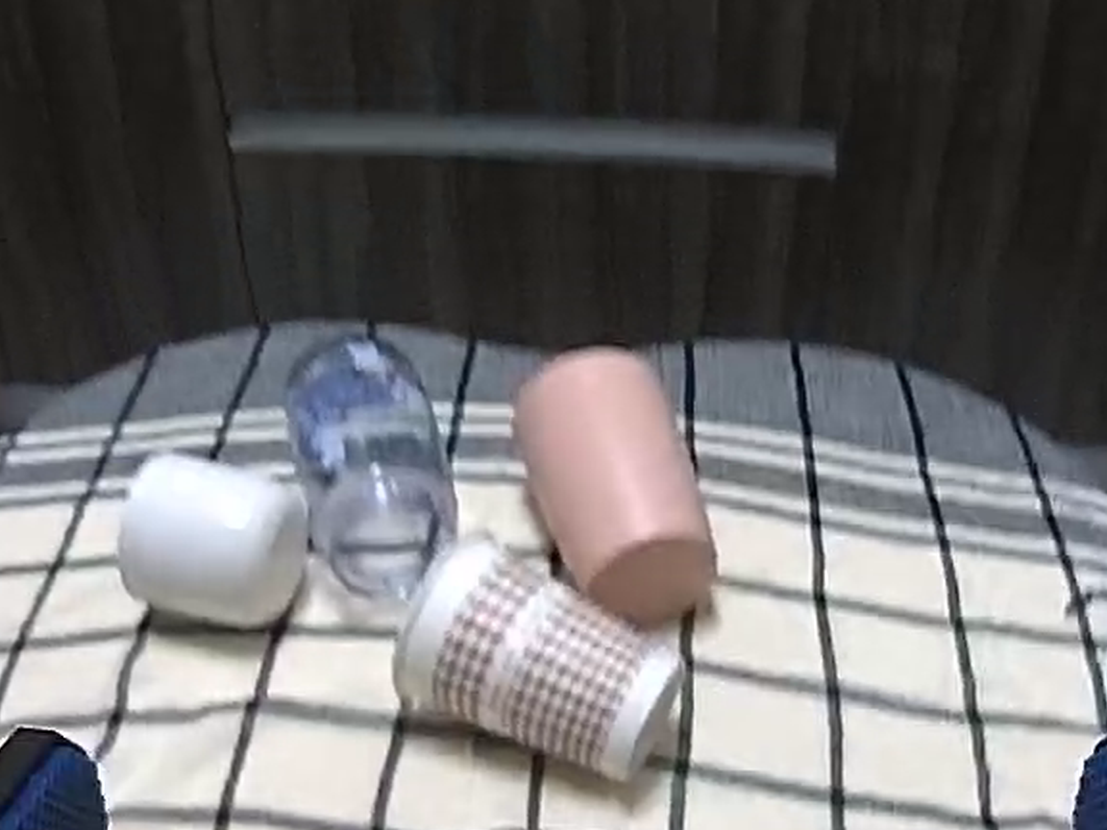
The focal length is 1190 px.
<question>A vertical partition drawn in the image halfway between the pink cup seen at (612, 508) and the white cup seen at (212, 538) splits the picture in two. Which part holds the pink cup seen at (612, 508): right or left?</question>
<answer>Right.</answer>
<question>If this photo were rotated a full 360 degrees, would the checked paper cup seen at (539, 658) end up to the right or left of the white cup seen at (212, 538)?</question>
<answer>Right.</answer>
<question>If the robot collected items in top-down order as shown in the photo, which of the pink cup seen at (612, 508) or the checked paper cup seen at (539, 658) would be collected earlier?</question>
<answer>The pink cup.</answer>
